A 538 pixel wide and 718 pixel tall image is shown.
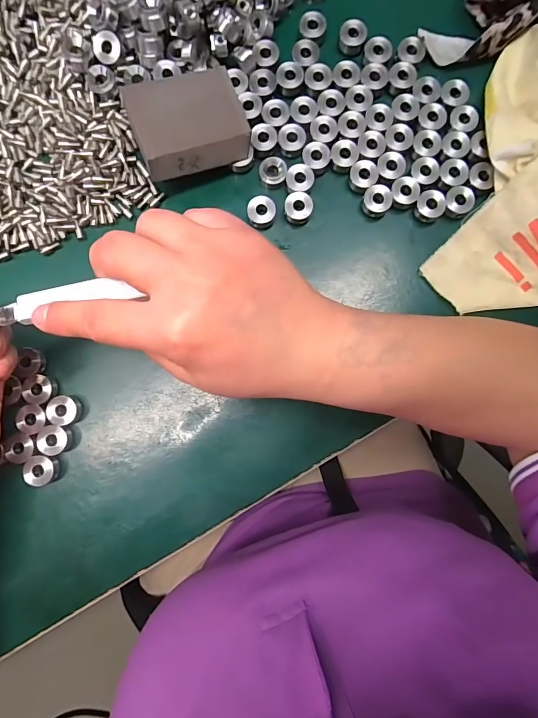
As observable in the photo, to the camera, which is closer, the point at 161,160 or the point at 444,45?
the point at 161,160

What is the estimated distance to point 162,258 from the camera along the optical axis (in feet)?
0.53

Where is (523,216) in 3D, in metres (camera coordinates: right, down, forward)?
(0.165, -0.092, 0.249)

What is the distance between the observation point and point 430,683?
19.5cm

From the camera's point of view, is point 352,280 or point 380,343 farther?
point 352,280

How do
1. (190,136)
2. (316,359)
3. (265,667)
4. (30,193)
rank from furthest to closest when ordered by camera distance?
(30,193)
(190,136)
(265,667)
(316,359)

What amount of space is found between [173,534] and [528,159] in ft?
1.11

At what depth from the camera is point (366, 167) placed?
0.866ft

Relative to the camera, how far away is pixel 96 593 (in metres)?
0.26

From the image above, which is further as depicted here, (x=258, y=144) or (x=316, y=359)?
(x=258, y=144)

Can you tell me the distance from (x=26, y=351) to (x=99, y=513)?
0.12 metres

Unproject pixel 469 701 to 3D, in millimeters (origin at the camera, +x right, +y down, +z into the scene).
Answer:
(96, 165, 185)

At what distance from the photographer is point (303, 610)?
0.774 ft

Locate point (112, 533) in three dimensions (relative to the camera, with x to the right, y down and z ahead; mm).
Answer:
(-106, 118, 259)

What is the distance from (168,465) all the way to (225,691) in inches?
5.07

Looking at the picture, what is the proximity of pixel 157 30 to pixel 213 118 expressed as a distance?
0.297ft

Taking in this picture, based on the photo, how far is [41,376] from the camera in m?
0.26

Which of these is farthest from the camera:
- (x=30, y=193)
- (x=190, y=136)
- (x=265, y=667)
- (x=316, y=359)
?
(x=30, y=193)

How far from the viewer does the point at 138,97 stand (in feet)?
0.77

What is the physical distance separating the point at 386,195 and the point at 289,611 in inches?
10.97

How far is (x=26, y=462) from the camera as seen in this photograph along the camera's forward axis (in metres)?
0.25

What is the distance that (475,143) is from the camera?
0.908ft

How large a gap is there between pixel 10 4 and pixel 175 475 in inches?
14.25
